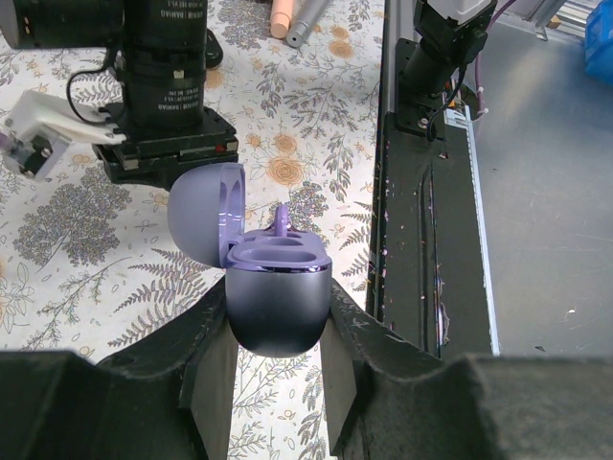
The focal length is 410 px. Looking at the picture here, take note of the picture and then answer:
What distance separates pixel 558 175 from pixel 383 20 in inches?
14.54

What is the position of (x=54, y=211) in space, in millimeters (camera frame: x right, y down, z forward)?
(-244, -18, 383)

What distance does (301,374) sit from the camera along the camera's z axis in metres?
0.37

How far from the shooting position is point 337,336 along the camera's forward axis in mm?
93

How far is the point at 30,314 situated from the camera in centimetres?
33.3

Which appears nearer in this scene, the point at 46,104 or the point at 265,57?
the point at 46,104

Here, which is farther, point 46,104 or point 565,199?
point 565,199

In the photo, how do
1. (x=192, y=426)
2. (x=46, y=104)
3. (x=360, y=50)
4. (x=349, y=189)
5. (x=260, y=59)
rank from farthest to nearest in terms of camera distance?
1. (x=360, y=50)
2. (x=260, y=59)
3. (x=349, y=189)
4. (x=46, y=104)
5. (x=192, y=426)

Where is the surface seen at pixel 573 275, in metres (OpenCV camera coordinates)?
(0.321, 0.055, 0.509)

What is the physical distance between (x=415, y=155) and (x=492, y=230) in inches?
5.26

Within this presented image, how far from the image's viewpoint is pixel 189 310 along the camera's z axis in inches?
4.10

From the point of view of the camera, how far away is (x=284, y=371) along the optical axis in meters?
0.37

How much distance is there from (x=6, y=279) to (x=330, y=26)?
0.56 meters

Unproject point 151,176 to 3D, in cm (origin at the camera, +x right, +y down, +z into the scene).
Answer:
(-11.5, -3.9, 29.9)

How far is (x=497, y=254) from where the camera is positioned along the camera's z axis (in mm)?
495

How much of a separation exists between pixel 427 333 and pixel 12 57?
1.833ft

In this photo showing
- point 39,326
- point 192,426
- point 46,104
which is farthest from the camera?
point 39,326

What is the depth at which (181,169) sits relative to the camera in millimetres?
314

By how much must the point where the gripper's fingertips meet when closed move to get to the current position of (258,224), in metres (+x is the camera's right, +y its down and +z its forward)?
(-0.042, -0.026, 0.286)

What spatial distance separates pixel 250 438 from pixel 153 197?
24.8 centimetres

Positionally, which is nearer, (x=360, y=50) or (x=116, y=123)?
(x=116, y=123)

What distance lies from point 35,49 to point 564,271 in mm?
564

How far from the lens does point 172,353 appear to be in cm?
7.7

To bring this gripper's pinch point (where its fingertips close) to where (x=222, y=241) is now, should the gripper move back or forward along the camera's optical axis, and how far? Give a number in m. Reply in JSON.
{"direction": "back", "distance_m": 0.050}

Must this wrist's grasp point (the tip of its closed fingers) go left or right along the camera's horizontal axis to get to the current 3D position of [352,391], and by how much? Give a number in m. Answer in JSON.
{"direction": "right", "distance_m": 0.018}

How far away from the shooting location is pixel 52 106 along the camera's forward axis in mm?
256

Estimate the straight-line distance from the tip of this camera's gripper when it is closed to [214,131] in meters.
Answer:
0.19
